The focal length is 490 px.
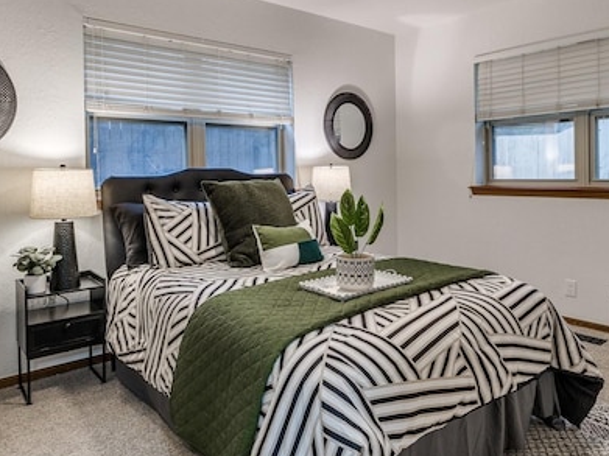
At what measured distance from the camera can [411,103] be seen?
468 centimetres

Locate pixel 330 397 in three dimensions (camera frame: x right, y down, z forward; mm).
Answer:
(67, 463, 1410)

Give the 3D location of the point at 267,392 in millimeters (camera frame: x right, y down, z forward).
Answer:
(-118, 484, 1499)

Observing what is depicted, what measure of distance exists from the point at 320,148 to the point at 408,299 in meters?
2.42

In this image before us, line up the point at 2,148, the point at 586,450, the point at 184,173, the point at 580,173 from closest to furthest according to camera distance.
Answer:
the point at 586,450 < the point at 2,148 < the point at 184,173 < the point at 580,173

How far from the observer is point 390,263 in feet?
8.45

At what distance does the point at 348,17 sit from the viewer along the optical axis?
4145 mm

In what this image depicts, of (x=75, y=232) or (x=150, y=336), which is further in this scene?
(x=75, y=232)

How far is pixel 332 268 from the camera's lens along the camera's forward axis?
255 cm

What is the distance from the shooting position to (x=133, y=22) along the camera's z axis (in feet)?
9.81

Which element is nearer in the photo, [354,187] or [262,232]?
[262,232]

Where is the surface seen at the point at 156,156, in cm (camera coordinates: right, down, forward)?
(-104, -51, 330)

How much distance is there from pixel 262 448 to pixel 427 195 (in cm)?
357

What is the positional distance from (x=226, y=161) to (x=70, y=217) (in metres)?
1.40

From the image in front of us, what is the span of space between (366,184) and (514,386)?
9.26ft

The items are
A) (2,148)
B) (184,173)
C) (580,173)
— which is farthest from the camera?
(580,173)

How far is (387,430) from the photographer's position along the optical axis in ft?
4.82

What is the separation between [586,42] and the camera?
11.8ft

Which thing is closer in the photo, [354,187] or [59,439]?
[59,439]

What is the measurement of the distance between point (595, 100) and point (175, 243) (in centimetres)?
313

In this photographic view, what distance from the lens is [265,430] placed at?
1465 mm

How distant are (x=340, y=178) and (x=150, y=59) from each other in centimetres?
167

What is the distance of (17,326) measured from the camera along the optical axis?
267cm
